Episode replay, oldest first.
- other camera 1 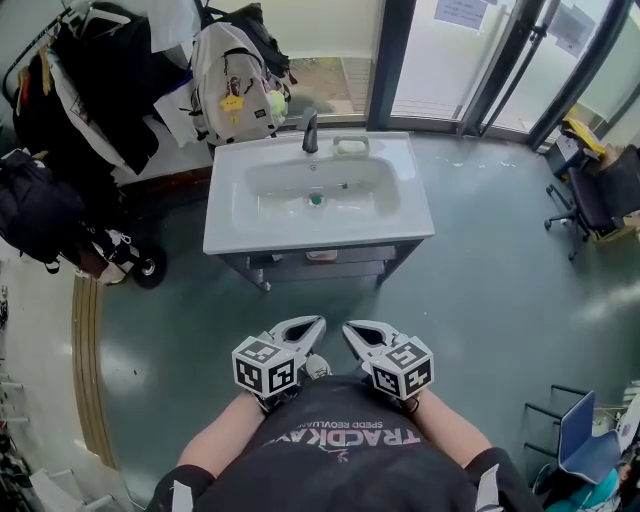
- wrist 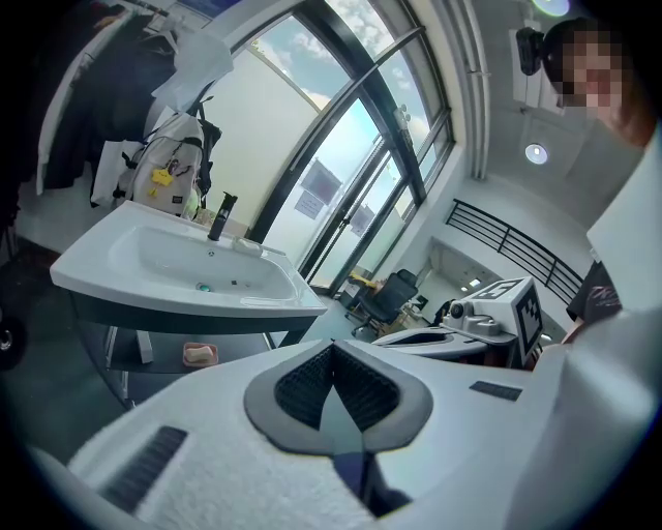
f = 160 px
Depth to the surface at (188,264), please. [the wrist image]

Around 0.41m.

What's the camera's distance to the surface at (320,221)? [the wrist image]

1.78m from the camera.

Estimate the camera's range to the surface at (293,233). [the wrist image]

Around 1.65m.

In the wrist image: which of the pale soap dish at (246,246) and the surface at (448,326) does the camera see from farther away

The pale soap dish at (246,246) lies farther out.

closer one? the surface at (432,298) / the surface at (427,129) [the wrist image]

The surface at (427,129) is closer.

